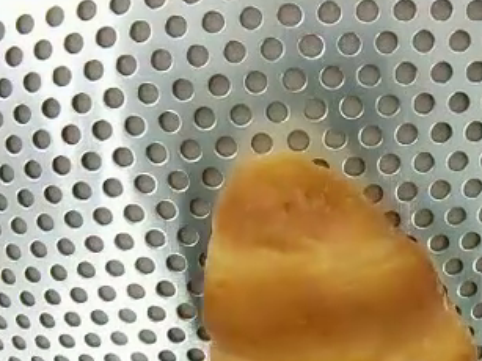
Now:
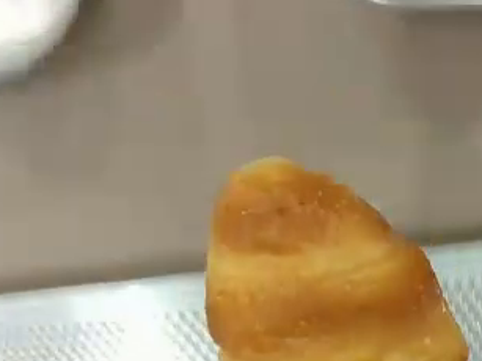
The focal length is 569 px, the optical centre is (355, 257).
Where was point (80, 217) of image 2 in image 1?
out of view
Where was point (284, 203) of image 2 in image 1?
moved
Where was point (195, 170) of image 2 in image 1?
out of view
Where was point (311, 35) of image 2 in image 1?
out of view
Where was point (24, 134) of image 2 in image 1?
out of view
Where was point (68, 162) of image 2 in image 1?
out of view
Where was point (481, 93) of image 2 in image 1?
out of view
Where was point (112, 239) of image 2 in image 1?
out of view
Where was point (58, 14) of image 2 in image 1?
out of view
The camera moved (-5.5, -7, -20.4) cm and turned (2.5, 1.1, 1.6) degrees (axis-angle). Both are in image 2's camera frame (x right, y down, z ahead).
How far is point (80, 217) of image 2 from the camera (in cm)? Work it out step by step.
Same point in image 1: out of view, so can't triangulate
Depth by eye: about 27.8 cm
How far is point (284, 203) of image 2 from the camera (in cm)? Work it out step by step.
Same point in image 1: it moved, so can't triangulate
Depth by eye: about 9.8 cm
